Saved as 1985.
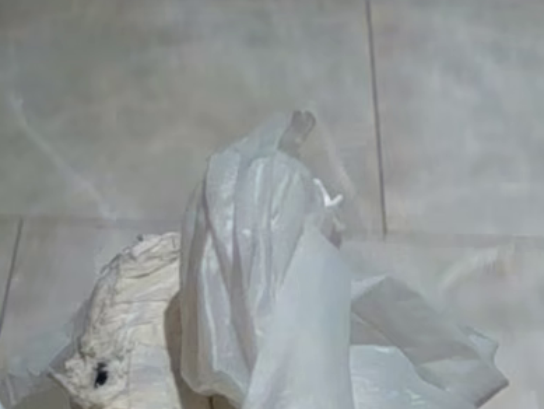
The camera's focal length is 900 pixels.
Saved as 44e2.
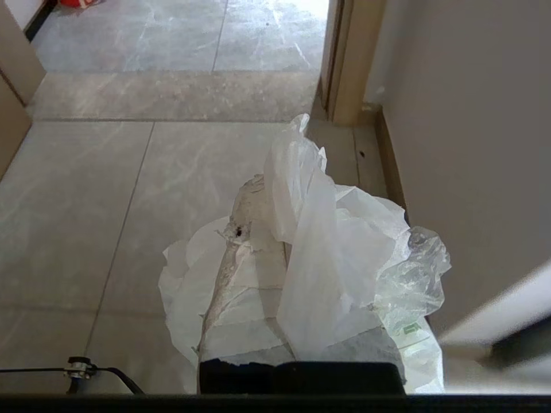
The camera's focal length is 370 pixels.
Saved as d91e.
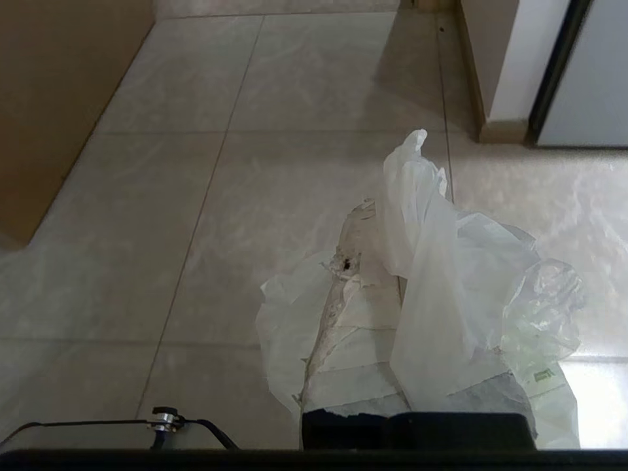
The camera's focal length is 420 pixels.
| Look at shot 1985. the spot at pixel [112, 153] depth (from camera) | 42 in |
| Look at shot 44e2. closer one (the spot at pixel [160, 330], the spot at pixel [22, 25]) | The spot at pixel [160, 330] |
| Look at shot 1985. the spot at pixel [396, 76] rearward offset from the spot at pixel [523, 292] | 8 in |
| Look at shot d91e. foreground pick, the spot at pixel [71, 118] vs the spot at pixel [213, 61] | The spot at pixel [71, 118] |
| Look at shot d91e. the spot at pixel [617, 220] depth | 35 in |
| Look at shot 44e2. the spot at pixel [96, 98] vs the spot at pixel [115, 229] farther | The spot at pixel [96, 98] |
